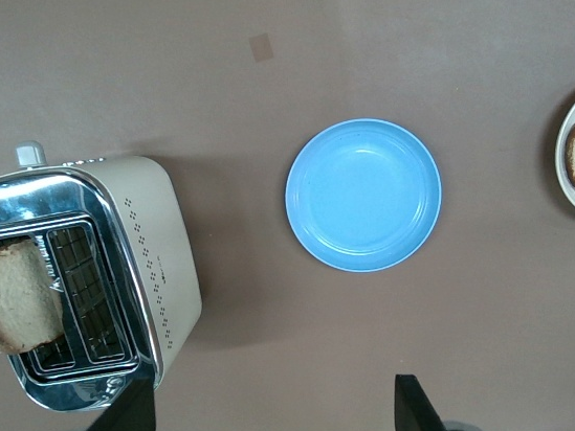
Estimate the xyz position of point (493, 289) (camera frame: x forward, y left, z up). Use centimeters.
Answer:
(55.9, -29.3, -10.5)

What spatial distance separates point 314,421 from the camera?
61.9 cm

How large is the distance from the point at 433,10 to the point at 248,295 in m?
0.440

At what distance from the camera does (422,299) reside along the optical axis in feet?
1.862

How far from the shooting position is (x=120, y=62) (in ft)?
1.718

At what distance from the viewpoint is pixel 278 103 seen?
1.717ft

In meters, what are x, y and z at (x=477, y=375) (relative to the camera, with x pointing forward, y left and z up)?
(0.588, -0.285, -0.240)

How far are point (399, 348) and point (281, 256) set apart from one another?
224 mm

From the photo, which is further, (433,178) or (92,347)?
(433,178)

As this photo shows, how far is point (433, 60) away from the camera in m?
0.503

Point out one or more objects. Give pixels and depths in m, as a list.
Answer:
- toaster [164, 258]: 0.460 m

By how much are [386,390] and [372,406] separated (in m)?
0.035

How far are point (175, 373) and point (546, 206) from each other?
58.4 centimetres

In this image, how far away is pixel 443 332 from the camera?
22.68 inches

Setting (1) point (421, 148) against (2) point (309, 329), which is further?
(2) point (309, 329)

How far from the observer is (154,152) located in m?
0.544

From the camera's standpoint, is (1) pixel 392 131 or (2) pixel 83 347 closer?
(2) pixel 83 347

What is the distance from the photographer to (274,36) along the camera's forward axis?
0.507 meters
